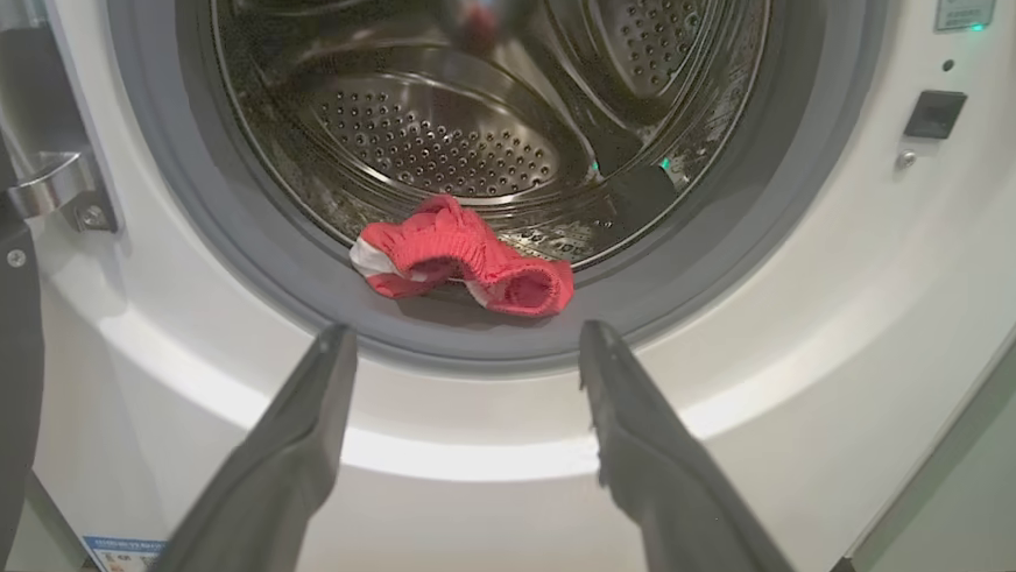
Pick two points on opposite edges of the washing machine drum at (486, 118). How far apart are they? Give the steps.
Physical size ≈ 32.9 cm
Endpoints: (141, 118), (853, 118)
Size in the image = 853 - 141 = 712 px
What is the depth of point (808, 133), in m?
0.269
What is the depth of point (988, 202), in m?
0.271
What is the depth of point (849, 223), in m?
0.297
